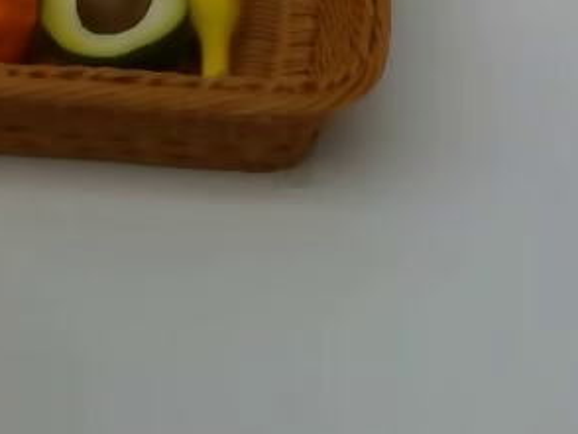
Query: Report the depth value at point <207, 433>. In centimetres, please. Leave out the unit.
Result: 45.3
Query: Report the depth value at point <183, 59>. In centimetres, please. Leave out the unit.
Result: 59.0
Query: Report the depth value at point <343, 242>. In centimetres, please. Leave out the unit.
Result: 53.4
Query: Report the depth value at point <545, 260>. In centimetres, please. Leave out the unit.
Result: 53.0
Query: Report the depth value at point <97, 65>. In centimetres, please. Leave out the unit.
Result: 55.7
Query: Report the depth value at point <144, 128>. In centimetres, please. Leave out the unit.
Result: 53.1
